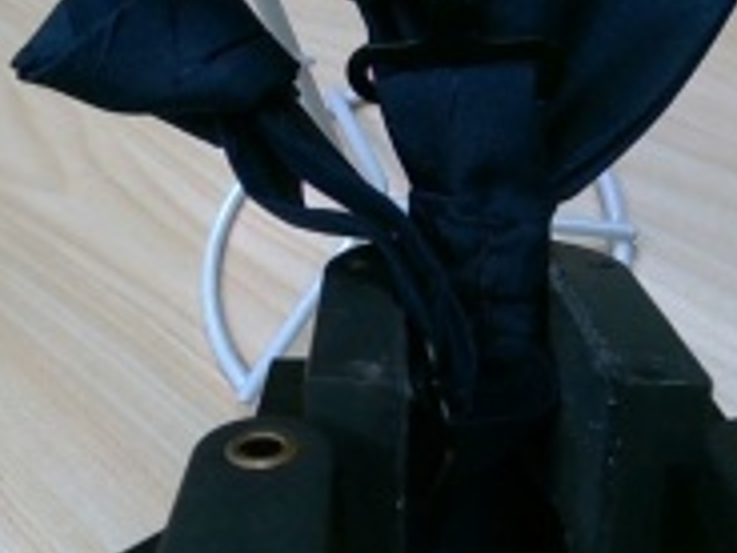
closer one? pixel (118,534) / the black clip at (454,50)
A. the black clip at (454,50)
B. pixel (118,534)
A

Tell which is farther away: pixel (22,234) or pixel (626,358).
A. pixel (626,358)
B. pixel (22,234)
B

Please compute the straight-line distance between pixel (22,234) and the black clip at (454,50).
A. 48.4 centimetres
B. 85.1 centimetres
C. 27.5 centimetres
C

